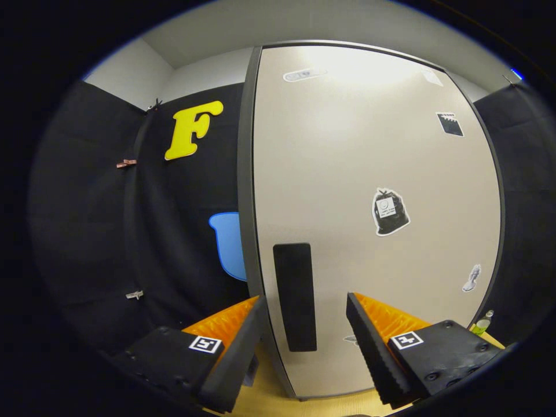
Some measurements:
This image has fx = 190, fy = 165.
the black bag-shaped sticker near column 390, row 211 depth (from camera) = 6 inches.
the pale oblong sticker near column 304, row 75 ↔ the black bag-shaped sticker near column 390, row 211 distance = 9 inches.
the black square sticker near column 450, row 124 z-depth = 6 inches.
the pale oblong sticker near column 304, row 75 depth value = 7 inches.
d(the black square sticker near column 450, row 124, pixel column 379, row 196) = 7 inches.
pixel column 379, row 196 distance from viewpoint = 6 inches.
